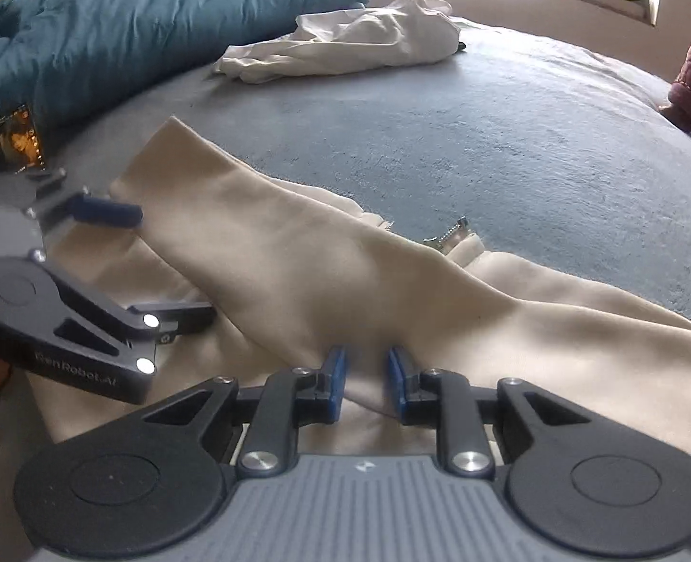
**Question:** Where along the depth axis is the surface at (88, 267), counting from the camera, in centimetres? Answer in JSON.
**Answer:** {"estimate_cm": 21.6}

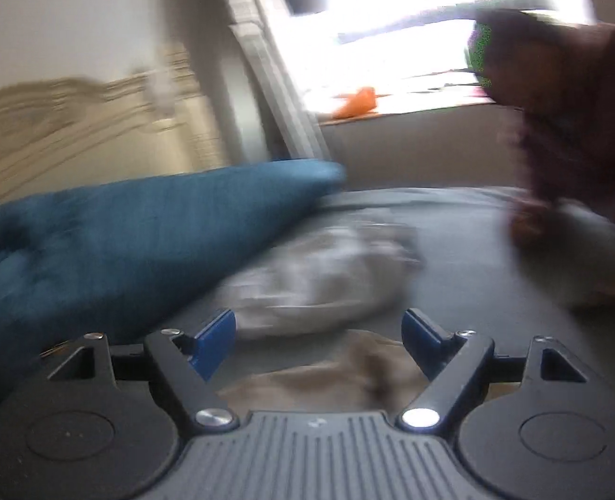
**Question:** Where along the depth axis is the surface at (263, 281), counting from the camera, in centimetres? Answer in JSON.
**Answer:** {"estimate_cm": 78.7}

